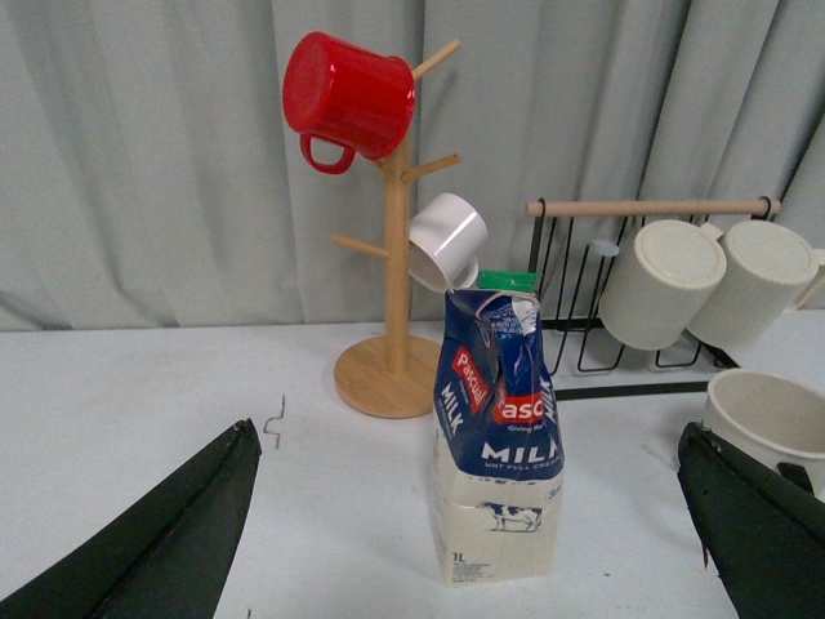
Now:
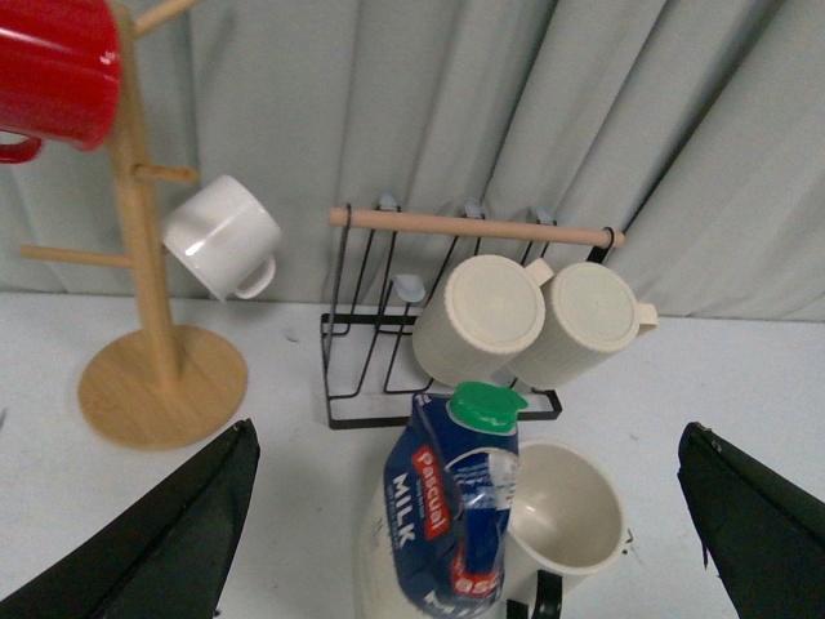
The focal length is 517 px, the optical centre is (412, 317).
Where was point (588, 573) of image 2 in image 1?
out of view
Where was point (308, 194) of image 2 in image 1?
[498, 208]
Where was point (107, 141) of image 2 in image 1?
[389, 155]
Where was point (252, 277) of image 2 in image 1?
[462, 274]
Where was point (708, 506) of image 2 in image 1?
on the gripper
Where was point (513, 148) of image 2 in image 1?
[662, 148]
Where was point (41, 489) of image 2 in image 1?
[323, 444]
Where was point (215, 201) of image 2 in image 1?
[441, 208]
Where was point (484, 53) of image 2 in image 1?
[632, 73]
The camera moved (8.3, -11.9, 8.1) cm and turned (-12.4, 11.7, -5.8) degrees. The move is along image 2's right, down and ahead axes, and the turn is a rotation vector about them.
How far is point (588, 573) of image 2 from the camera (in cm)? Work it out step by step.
Match in image 1: out of view, so can't triangulate
Depth by eye ≈ 29.9 cm
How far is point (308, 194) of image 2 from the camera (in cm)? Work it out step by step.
Match in image 1: (498, 208)
Lens distortion: small
Without the rotation = (498, 208) rotated by (12.4, -11.7, 5.8) degrees = (411, 91)
Parallax in x = 411 − 308 = 103 px
Pixels from centre = 411 − 412 = -1 px
Depth = (focal length × move right − pixels from centre × move ahead) / parallax = (517 × 8.3 − (-1) × 8.1) / 103 = (4291.1 − (-8.1)) / 103 = 4299.2 / 103 = 41.7 cm
